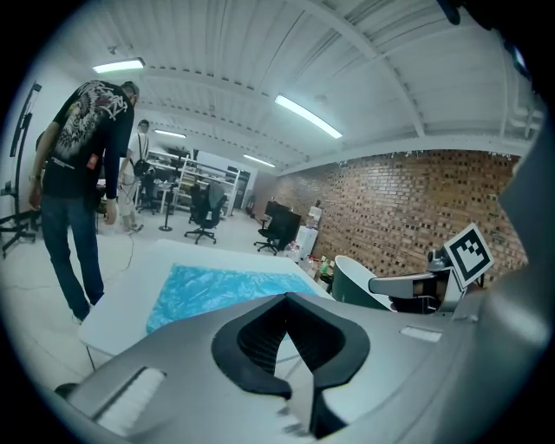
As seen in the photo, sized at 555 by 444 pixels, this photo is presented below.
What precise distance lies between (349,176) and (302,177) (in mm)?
1685

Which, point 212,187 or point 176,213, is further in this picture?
point 176,213

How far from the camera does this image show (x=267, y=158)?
457.9cm

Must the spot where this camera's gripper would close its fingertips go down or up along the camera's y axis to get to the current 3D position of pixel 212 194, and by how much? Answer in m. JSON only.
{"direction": "up", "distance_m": 0.567}

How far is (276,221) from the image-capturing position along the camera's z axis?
3154 millimetres

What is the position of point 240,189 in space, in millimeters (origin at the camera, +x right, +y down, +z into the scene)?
(-1709, -1517, 5400)

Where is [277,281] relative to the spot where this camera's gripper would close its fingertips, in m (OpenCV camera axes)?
(-0.023, 0.202, 0.450)

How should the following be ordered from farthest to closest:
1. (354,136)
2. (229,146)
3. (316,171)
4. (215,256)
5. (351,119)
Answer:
(229,146) → (316,171) → (354,136) → (351,119) → (215,256)

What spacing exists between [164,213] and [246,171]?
3553mm

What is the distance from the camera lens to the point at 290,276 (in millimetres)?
643

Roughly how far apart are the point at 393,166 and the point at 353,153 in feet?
3.062

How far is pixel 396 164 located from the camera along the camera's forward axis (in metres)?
1.421

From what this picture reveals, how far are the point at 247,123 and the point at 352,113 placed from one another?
2.363 m

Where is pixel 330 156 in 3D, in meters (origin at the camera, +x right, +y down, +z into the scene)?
(1.187, -1.605, 2.762)

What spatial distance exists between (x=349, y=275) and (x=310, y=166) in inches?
117.40

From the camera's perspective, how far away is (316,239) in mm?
2666

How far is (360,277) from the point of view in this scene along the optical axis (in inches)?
59.95

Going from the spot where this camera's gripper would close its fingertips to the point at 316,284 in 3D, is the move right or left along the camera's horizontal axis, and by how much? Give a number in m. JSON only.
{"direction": "right", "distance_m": 0.174}

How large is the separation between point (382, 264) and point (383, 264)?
0.011 metres

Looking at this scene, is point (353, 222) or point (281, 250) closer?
point (353, 222)

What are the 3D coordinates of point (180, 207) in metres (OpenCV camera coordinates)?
(-3.456, -0.590, 3.892)

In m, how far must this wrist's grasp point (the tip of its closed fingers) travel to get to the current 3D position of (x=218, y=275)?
0.459

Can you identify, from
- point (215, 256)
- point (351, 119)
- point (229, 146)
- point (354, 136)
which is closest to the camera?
point (215, 256)

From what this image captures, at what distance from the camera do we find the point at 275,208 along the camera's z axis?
11.733 ft

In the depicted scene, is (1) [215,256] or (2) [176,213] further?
(2) [176,213]

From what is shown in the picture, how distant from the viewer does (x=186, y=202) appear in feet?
13.491

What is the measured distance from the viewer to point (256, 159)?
13.925 feet
